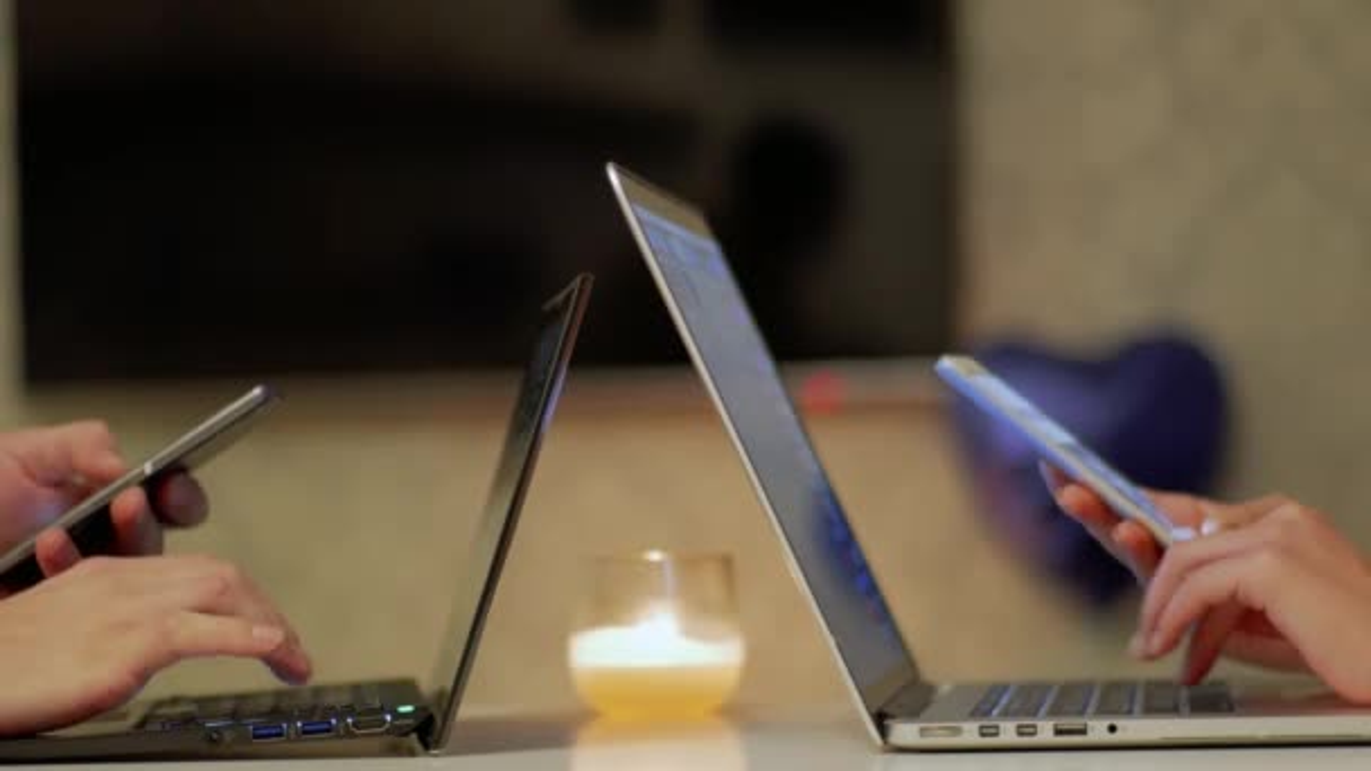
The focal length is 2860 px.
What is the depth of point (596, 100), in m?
1.616
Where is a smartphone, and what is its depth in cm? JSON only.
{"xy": [1058, 445], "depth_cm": 109.1}
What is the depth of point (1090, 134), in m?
1.641
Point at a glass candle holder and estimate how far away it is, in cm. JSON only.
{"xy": [657, 636], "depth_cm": 116.5}
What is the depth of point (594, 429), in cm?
161.3
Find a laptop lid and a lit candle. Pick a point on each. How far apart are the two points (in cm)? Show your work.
Laptop lid: pixel (767, 440), depth ≈ 107.5 cm
Lit candle: pixel (652, 668), depth ≈ 115.7 cm
Difference across the image ≈ 10.4 cm
Depth difference = 115.7 - 107.5 = 8.2 cm
Total distance = sqrt(difference across the image^2 + depth difference^2) = sqrt(10.4^2 + 8.2^2) = 13.2 cm
